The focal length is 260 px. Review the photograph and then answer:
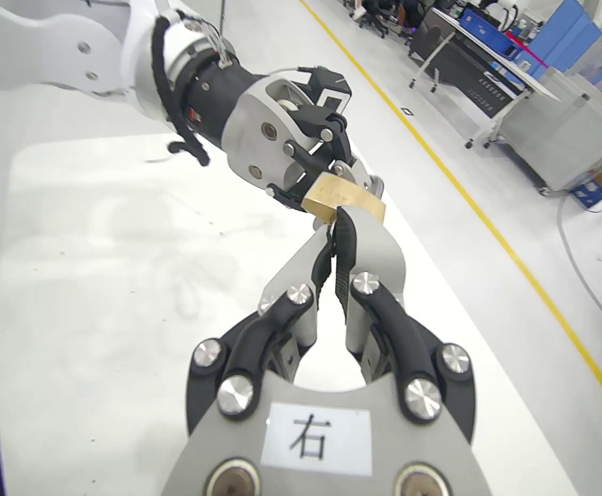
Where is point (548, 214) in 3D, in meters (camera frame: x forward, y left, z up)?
(2.035, -2.257, 0.294)

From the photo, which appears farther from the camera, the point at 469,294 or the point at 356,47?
the point at 356,47

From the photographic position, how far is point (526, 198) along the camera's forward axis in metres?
2.063

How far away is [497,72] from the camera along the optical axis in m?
1.935

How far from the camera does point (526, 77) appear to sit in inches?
67.96

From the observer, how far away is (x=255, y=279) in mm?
368

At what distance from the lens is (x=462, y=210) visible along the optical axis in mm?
1732

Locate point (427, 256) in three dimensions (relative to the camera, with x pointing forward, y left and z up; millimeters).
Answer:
(464, -242, -17)

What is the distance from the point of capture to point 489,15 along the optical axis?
232.5 centimetres

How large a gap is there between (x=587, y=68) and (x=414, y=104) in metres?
1.513

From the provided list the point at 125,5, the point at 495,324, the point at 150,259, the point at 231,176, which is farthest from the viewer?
the point at 495,324

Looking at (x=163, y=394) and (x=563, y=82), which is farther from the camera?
(x=563, y=82)

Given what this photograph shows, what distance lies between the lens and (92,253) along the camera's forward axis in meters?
0.334

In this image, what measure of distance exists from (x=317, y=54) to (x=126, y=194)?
284.2 centimetres

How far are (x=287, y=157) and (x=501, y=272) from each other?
1895 mm

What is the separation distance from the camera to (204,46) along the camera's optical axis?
0.157 m

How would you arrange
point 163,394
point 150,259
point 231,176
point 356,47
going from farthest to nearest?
point 356,47 → point 231,176 → point 150,259 → point 163,394

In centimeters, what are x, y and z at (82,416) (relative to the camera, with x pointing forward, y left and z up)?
(26.1, 22.3, -17.2)

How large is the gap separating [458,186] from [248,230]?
6.669 ft

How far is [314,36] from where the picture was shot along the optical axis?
2.667 meters

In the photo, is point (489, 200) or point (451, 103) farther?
point (451, 103)

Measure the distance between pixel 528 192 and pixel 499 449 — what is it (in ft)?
8.940

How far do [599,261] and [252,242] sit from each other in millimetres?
3102
